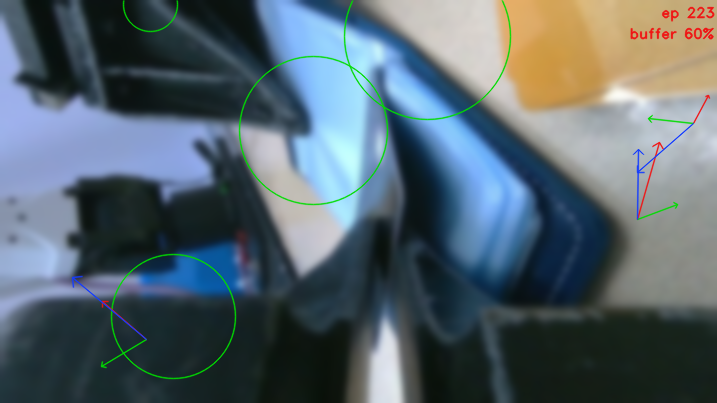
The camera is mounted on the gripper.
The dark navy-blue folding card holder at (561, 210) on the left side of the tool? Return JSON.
{"estimate": false}
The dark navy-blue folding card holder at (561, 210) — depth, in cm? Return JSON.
{"estimate_cm": 9.1}
